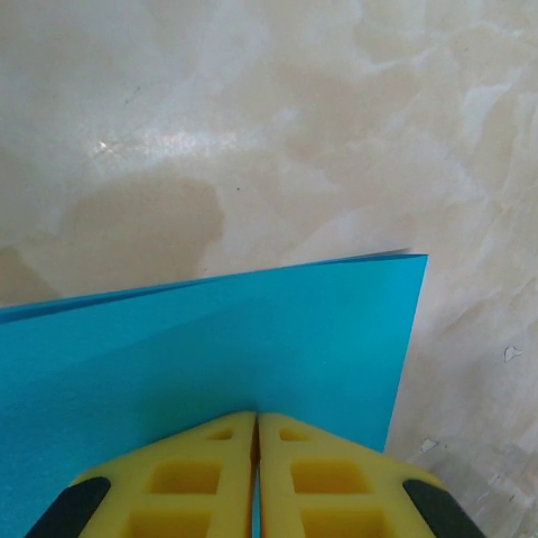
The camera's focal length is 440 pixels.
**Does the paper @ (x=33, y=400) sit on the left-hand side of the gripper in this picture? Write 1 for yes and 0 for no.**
1

